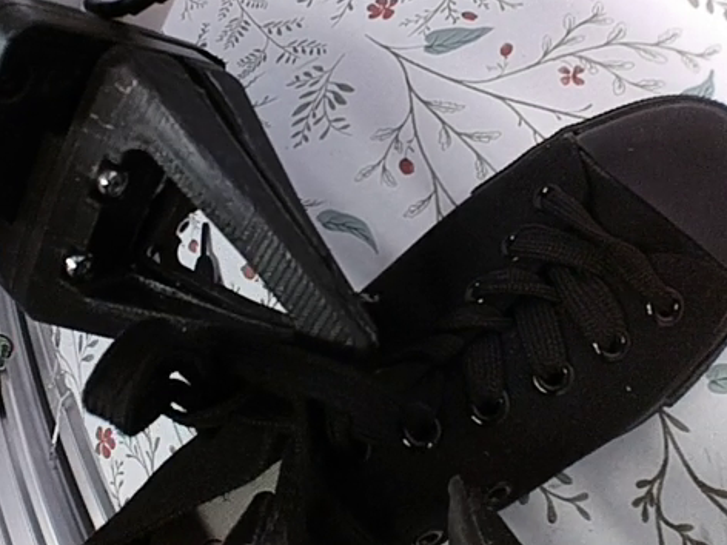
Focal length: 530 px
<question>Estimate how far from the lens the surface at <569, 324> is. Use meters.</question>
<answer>0.116m</answer>
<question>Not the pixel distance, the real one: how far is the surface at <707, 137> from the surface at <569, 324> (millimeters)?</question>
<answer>70mm</answer>
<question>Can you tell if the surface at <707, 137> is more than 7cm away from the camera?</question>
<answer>yes</answer>
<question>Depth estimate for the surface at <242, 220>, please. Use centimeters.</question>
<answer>9.8cm</answer>
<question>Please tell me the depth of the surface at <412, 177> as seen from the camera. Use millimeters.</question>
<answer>203mm</answer>
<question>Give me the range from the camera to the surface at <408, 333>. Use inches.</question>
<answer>5.6in</answer>
